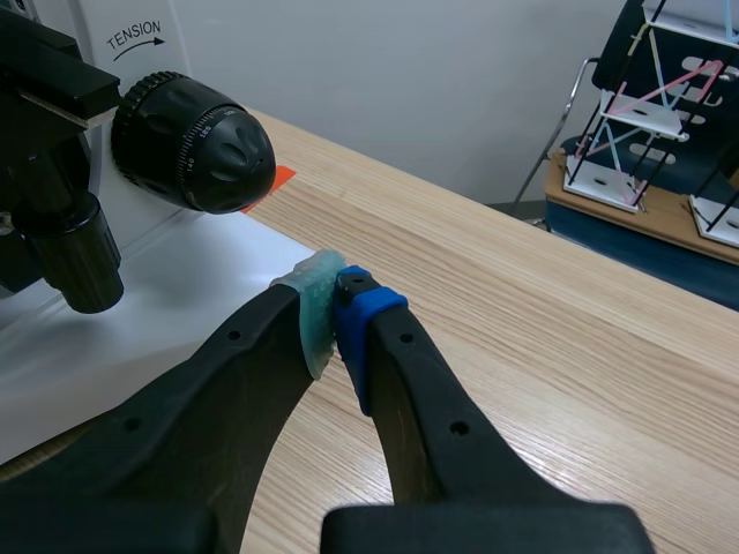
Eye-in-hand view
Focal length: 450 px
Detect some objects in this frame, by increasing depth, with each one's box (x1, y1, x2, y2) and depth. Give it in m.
- white microscope: [0, 0, 311, 464]; 0.207 m
- orange object: [241, 166, 296, 214]; 0.418 m
- white model structure: [563, 0, 739, 247]; 1.066 m
- dark blue chair: [510, 0, 739, 309]; 1.074 m

